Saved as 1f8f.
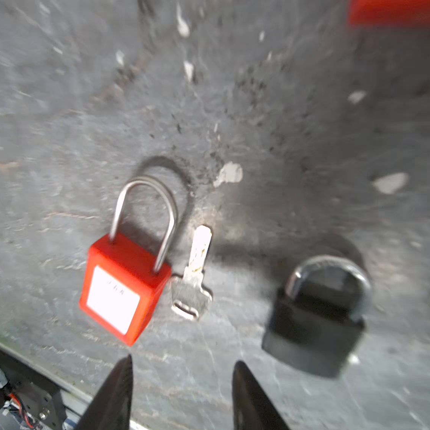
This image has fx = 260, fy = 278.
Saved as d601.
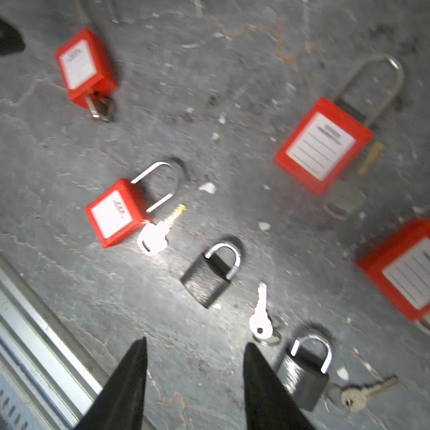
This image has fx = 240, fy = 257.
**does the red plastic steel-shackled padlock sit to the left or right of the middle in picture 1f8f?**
Left.

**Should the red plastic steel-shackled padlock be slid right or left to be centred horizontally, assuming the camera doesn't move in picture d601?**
Left.

